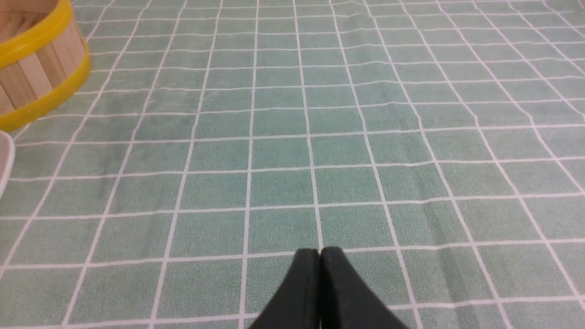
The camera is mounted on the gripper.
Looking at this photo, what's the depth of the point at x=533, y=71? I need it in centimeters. Approximately 43.0 cm.
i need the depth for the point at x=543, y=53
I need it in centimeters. Approximately 45.8 cm.
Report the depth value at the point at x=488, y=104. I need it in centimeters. Approximately 38.8 cm.
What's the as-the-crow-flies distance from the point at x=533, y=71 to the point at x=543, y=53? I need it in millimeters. Approximately 48 mm.
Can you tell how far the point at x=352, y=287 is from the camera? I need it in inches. Approximately 3.6 in.
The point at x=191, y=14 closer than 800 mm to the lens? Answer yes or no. Yes.
